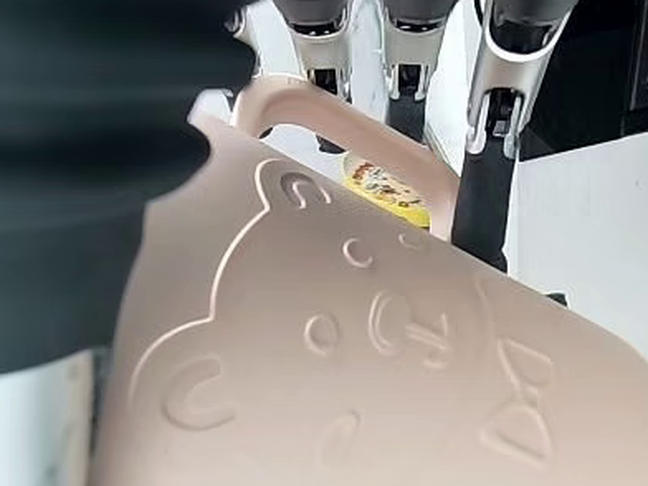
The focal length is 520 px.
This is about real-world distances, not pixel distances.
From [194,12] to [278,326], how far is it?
0.053 meters

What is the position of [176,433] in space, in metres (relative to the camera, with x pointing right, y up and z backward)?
(-0.022, -0.028, -0.080)

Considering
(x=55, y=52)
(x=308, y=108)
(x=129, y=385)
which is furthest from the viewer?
(x=308, y=108)

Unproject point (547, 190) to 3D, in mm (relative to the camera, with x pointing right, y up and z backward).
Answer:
(228, 53, -515)

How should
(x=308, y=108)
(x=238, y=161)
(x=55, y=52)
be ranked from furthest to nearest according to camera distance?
(x=308, y=108) > (x=238, y=161) > (x=55, y=52)

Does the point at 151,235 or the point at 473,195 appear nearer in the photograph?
the point at 151,235

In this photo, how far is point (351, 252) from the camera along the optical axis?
10.1 centimetres

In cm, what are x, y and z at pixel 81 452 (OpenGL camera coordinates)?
(-3.3, -2.8, -7.4)

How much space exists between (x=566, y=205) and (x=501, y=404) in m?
0.492

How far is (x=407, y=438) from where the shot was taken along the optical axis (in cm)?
8.8

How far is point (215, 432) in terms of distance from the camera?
0.266 feet

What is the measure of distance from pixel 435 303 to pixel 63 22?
0.251 ft

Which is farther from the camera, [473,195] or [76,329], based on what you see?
[473,195]

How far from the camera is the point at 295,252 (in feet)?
0.322

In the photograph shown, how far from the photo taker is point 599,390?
0.106 meters

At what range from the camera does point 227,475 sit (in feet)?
0.264

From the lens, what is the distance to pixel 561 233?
1.823 feet

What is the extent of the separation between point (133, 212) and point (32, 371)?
21mm

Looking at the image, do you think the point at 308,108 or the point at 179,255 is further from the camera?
the point at 308,108

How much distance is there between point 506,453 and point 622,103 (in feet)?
1.542

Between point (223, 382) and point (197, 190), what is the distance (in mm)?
37

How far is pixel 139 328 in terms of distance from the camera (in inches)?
3.32

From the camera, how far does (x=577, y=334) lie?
112 mm
